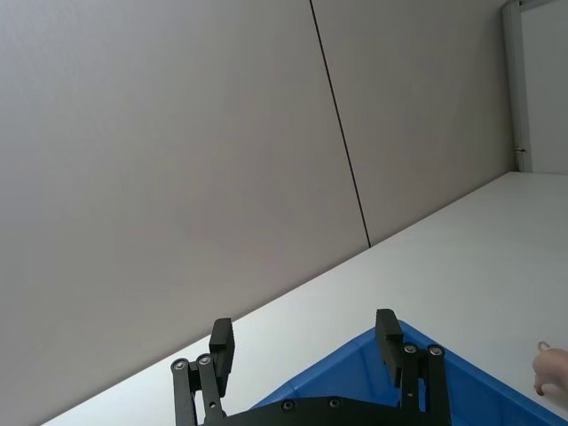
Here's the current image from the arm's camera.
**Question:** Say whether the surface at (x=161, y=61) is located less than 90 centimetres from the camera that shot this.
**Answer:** Yes.

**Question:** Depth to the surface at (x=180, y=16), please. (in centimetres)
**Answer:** About 45.8 centimetres.

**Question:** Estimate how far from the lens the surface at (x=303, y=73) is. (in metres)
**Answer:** Estimated at 0.546 metres.

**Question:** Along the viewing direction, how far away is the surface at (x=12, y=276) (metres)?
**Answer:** 0.408 metres or so.

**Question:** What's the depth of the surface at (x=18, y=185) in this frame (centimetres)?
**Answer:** The camera is 40.1 centimetres from the surface at (x=18, y=185).

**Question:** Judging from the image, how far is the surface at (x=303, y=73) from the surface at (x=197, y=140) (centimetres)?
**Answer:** roughly 20.0 centimetres

